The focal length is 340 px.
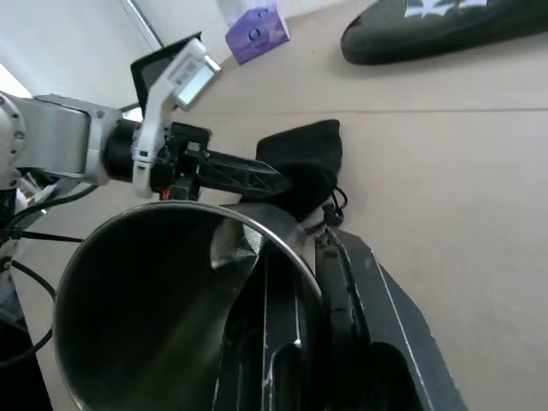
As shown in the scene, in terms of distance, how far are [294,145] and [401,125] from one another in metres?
0.111

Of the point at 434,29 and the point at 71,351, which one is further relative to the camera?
the point at 434,29

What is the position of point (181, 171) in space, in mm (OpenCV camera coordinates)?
(-71, -28, 266)

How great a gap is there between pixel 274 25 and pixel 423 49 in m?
0.375

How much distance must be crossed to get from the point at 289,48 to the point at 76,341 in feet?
2.183

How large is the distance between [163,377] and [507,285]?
18.4cm

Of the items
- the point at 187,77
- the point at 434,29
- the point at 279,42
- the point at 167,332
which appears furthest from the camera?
the point at 279,42

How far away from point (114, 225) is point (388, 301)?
0.058 meters

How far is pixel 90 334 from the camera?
0.075 m

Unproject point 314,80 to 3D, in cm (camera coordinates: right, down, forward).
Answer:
(6.2, -18.3, 48.5)

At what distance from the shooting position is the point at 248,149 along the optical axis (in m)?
0.426

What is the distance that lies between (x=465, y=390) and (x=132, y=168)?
0.251 m

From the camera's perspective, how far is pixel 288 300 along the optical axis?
64 millimetres

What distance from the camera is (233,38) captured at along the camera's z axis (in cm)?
69.2

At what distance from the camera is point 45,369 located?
297 mm

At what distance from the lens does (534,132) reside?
24.7 cm

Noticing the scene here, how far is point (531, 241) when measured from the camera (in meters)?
0.193

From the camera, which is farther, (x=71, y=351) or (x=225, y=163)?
(x=225, y=163)

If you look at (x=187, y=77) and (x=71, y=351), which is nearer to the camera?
(x=71, y=351)

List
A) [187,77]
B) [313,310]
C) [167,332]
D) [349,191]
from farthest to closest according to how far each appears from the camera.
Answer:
[349,191] > [187,77] > [167,332] > [313,310]

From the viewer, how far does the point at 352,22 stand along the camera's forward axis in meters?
0.498

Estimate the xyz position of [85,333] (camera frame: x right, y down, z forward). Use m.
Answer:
(-0.042, 0.028, 0.074)

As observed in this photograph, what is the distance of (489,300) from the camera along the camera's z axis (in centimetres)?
18.1
